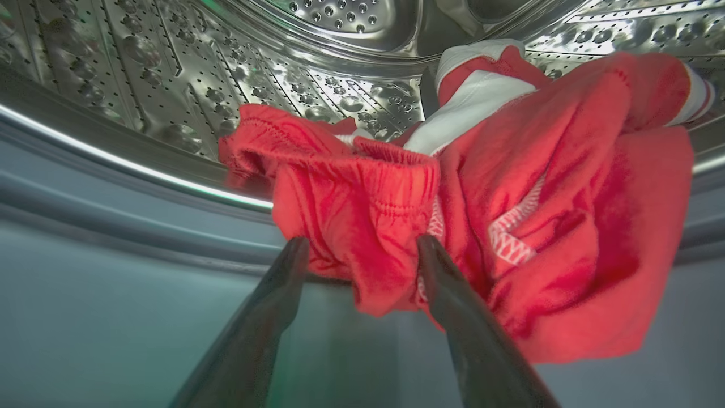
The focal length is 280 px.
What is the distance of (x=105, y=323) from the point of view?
0.092m

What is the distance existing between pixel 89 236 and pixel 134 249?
1.6 centimetres

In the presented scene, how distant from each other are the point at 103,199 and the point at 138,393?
0.259ft

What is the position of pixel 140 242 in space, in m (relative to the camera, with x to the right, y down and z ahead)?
(-0.094, 0.010, 0.115)

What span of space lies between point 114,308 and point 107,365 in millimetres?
19

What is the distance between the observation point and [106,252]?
10.4 centimetres

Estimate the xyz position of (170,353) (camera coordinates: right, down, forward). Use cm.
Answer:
(-6.7, 4.8, 9.5)

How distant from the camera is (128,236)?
0.113 m

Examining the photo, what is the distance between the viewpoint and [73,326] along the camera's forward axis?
0.087 metres

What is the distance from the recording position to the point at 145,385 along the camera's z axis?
3.46 inches

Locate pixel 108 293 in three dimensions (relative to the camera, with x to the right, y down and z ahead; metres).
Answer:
(-0.092, 0.027, 0.097)

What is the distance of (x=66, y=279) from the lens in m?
0.092

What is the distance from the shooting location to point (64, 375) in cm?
8.0

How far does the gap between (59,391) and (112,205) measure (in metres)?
0.069

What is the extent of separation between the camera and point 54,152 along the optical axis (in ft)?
0.364

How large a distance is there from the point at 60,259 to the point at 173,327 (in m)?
0.047

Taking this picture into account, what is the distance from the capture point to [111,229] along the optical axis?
111mm
